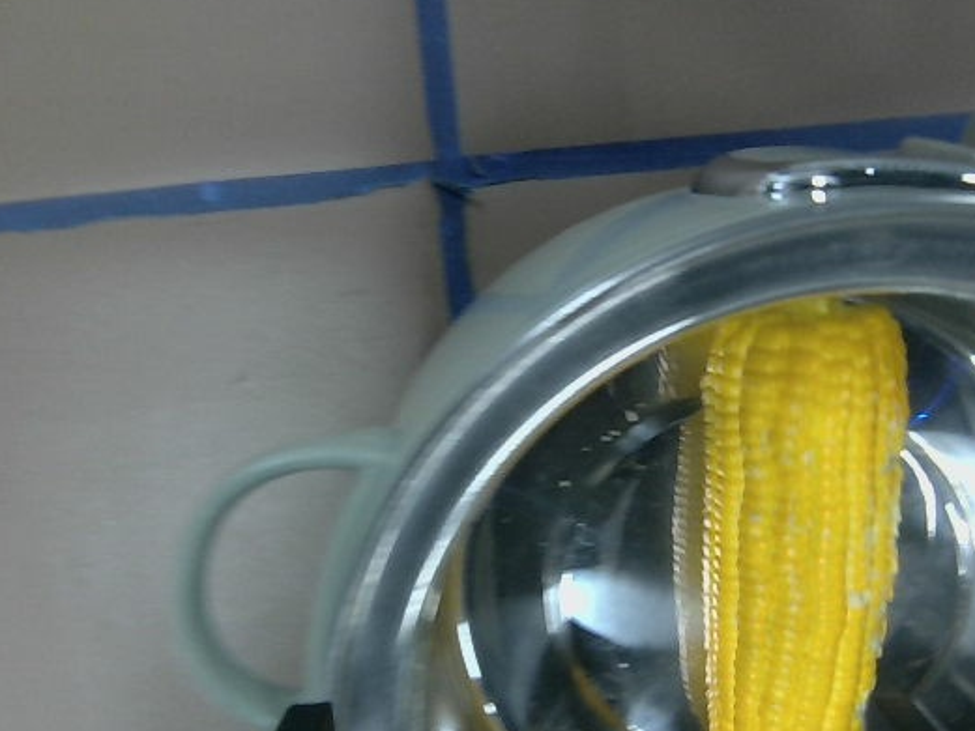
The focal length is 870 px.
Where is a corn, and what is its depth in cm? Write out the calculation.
Position in the image: (805, 378)
Opposite edges: (702, 574), (893, 576)
Size in the image = sqrt((893 - 702)^2 + (576 - 574)^2) = 191 px
Physical size ≈ 4.7 cm
Distance = focal length * physical size / size in the image = 870 * 4.7 / 191 = 21.4 cm
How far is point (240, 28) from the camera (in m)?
0.273
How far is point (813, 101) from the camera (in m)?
0.279
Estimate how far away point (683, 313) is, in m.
0.163
